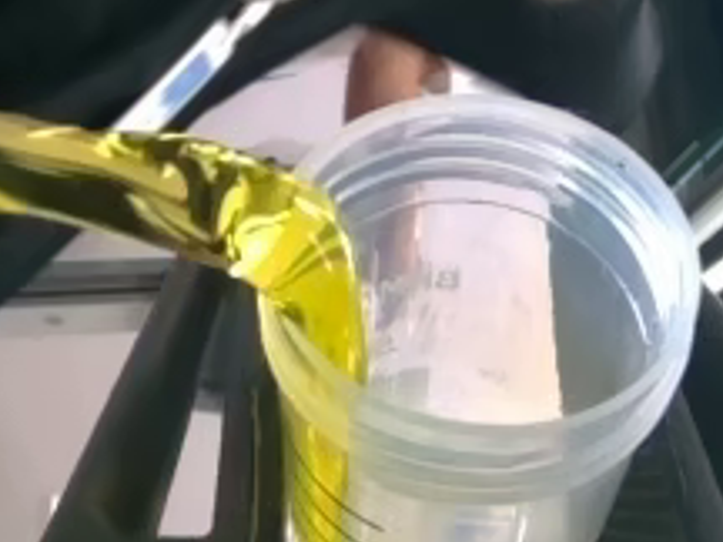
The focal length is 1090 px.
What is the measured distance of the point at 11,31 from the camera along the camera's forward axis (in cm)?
54.9

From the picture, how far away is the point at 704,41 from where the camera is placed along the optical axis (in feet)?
14.110

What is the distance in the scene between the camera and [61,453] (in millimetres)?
3207

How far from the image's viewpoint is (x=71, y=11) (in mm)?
557

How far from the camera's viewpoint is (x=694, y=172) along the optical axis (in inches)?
154.84
